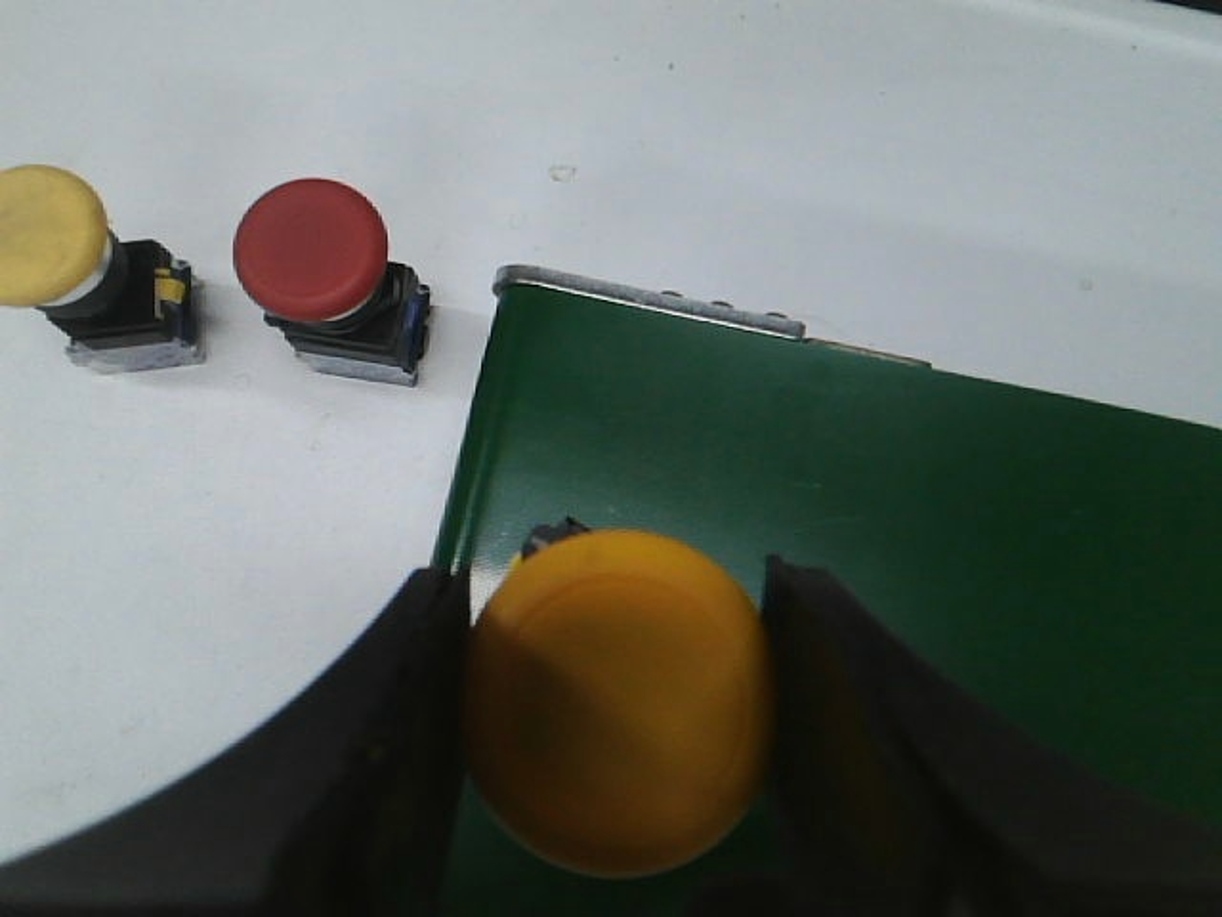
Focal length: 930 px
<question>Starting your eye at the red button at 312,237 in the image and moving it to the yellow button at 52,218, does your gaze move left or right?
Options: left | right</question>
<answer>left</answer>
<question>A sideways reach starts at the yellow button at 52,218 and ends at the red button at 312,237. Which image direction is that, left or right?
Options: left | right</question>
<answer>right</answer>
